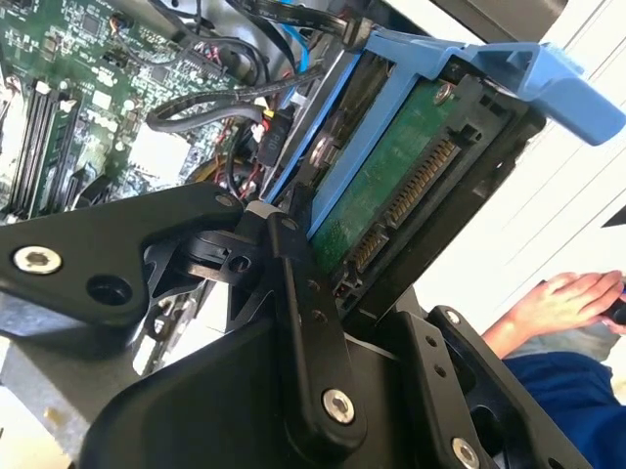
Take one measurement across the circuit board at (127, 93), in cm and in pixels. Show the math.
True span ≈ 17.9 cm
Endpoints: (24, 107), (233, 79)
Apparent span = √((233 − 24)² + (107 − 79)²) = 211 px
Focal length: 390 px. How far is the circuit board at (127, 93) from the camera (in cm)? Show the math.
Depth = focal length × true span / apparent span = 390 × 17.9 / 211 = 33.1 cm
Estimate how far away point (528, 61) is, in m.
0.078
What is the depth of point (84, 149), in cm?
35.2
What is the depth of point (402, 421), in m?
0.080
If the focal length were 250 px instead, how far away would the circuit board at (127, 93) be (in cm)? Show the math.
Depth = focal length × true span / apparent span = 250 × 17.9 / 211 = 21.2 cm
